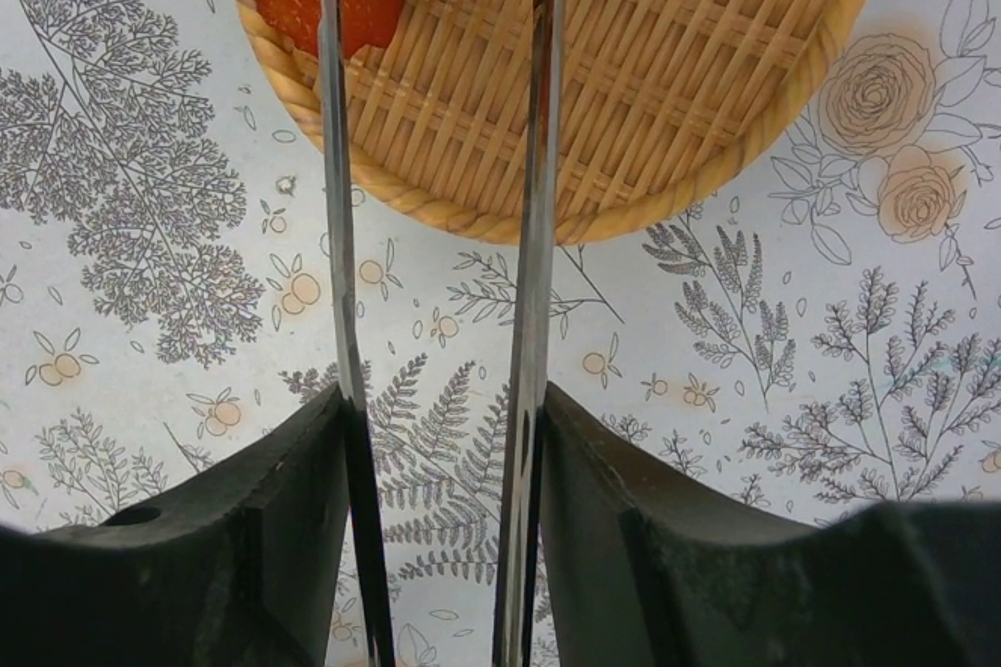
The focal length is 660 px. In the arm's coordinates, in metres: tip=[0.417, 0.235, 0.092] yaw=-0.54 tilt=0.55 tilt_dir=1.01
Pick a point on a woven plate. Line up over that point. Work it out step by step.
Woven plate: at (708, 26)
Where the gripper would land: (441, 286)
Error right in the image ≈ 0.079 m
Error up in the image ≈ 0.084 m
Image right, in the arm's axes = (cos(yaw), sin(yaw)) = (cos(-0.54), sin(-0.54)) = (0.858, -0.514)
Image up, in the arm's axes = (-sin(yaw), cos(yaw)) = (0.514, 0.858)
Move = error right × image right + error up × image up = 0.079 × (0.858, -0.514) + 0.084 × (0.514, 0.858) = (0.111, 0.031) m
Goal = tip + move = (0.417, 0.235) + (0.111, 0.031) = (0.528, 0.266) m
Length of the move = √(0.111² + 0.031²) = 0.115 m
Lined up before moving (within 0.02 m)? 0.115 ≥ 0.02, so no
